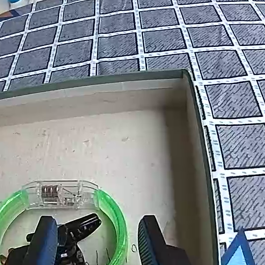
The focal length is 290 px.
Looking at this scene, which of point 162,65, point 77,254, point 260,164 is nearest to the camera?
point 77,254

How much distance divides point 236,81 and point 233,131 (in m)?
0.048

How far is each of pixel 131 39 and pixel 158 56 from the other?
3.7 centimetres

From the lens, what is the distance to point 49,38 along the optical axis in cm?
28.5

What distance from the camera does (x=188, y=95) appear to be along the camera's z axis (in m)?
0.178

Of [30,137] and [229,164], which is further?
[30,137]

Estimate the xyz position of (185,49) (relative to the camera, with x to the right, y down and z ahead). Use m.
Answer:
(0.047, -0.071, 0.238)

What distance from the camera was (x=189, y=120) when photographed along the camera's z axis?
0.181 metres

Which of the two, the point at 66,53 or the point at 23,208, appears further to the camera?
the point at 66,53

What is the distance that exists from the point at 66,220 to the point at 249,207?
10.8 cm

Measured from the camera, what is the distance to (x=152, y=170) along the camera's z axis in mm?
173

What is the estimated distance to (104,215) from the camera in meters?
0.160

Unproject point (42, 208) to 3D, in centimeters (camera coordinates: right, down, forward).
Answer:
(-5.4, 4.6, 16.2)

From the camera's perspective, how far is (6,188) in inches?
7.11

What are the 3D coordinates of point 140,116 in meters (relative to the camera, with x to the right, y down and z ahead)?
(0.006, -0.011, 0.200)

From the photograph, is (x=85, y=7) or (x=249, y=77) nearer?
(x=249, y=77)

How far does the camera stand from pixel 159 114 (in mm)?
198

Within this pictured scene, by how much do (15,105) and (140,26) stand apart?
0.145 m

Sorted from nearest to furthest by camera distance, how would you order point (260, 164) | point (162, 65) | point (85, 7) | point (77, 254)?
point (77, 254), point (260, 164), point (162, 65), point (85, 7)

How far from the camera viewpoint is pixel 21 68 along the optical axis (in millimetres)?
261

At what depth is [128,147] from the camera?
0.186 meters

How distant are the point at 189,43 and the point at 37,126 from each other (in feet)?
0.485
